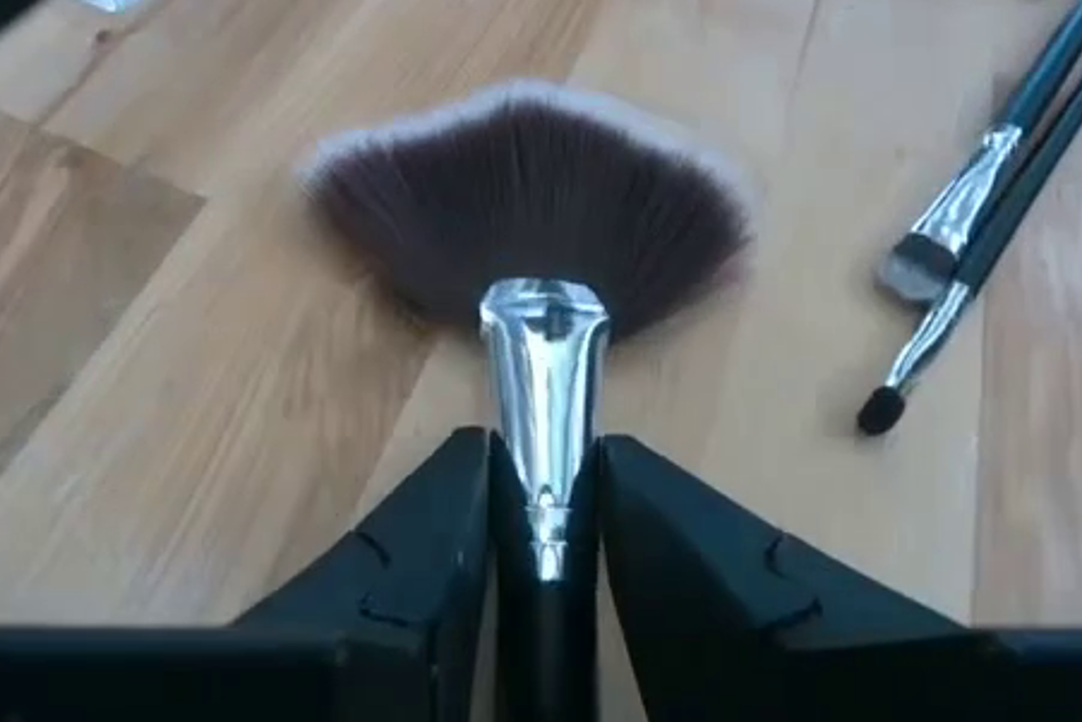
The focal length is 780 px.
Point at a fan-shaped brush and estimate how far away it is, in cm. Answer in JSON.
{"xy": [529, 202], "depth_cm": 12.5}
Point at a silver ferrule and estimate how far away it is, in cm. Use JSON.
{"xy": [541, 488], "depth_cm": 10.1}
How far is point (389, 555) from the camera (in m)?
0.070
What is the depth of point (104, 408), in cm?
10.0
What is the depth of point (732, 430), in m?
0.110
